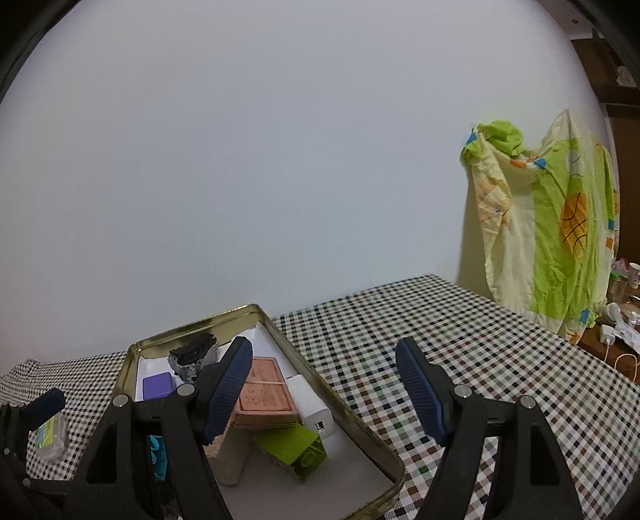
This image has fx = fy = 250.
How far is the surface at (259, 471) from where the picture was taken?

5.4 inches.

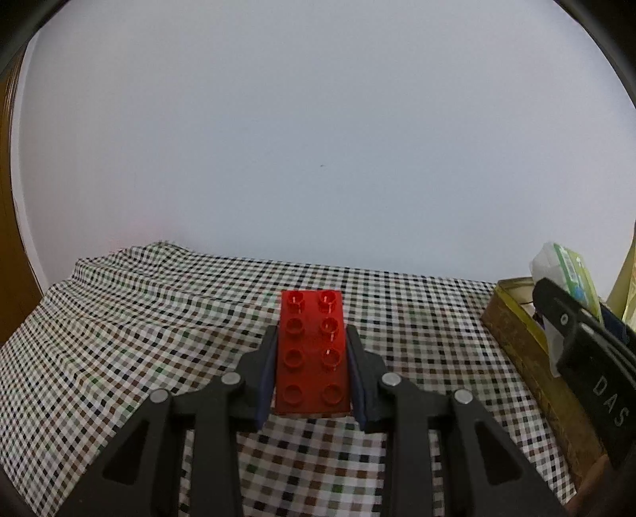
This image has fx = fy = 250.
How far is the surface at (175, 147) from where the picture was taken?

11.5 inches.

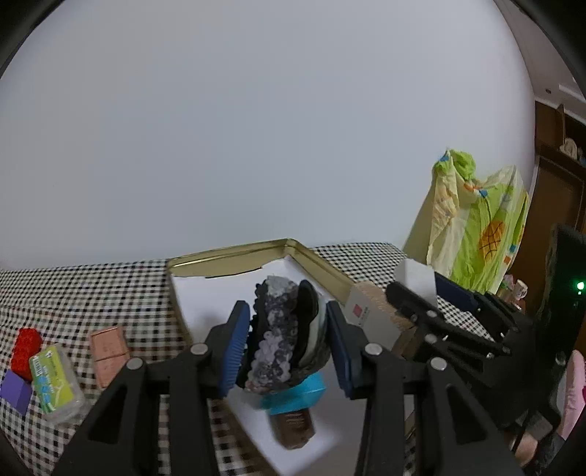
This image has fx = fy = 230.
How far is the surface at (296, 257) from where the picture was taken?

12.9 inches.

